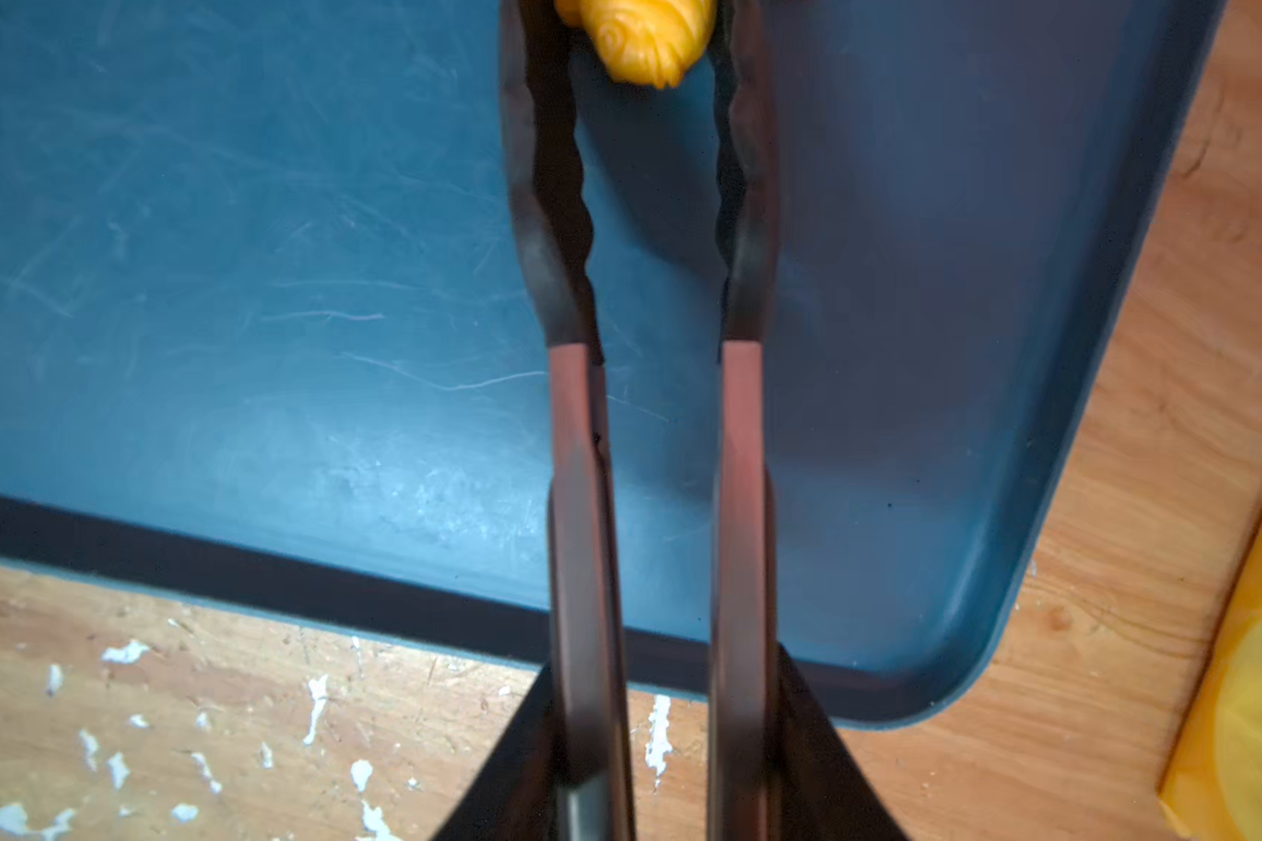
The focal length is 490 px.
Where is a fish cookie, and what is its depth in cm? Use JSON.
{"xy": [643, 13], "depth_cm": 10.2}
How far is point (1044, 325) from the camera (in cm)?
14.4
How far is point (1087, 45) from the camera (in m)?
0.13
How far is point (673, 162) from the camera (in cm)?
12.8
